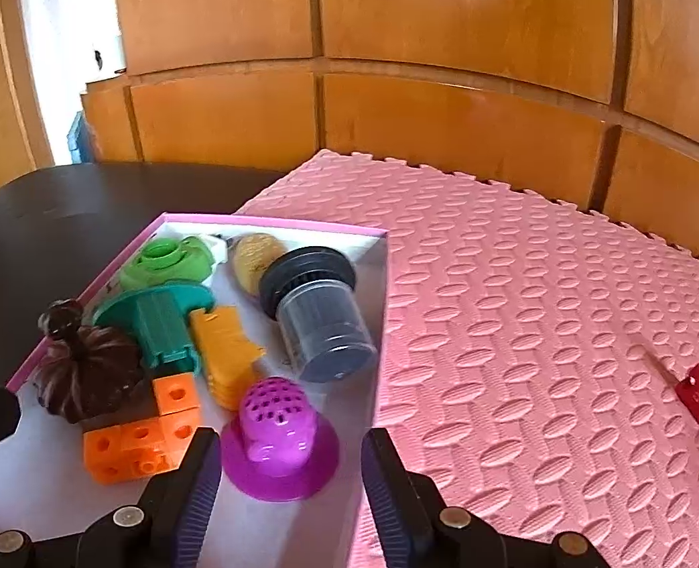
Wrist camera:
depth to point (367,29):
18.0 inches
depth to point (263,11):
19.0 inches
point (143,457) z-depth:
6.1 inches
distance from camera to point (372,66):
19.2 inches
